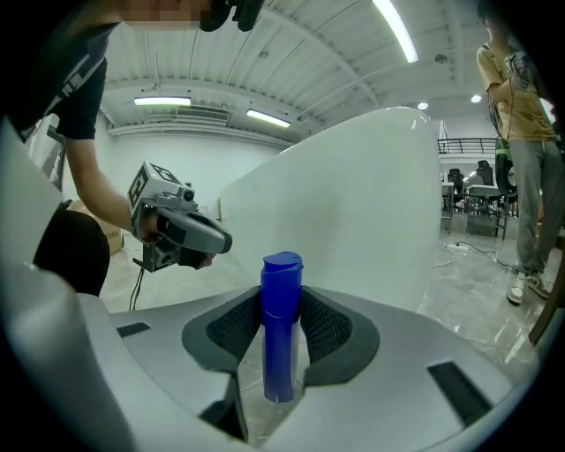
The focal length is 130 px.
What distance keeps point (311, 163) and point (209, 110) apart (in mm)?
3612

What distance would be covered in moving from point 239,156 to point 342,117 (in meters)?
3.121

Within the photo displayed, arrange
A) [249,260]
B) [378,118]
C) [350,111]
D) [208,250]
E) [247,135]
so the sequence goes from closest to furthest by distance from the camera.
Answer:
[208,250]
[378,118]
[249,260]
[350,111]
[247,135]

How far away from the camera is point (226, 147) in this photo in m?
3.380

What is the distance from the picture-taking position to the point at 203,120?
2527 mm

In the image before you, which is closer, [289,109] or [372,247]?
[372,247]

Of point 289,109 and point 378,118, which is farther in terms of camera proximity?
point 289,109

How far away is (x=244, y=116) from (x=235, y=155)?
115.8cm

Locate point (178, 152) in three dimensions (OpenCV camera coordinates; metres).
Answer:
(-2.768, -1.911, 2.745)

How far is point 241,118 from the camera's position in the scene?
3105 mm

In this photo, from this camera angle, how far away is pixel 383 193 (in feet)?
0.773

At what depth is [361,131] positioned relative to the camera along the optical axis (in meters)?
0.248

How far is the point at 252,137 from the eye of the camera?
3.602m

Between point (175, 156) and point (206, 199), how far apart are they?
146.8 cm

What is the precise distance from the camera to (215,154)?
3267 mm

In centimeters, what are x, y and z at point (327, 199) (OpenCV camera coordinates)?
(12.5, -7.0, 35.6)

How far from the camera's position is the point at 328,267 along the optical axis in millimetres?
366
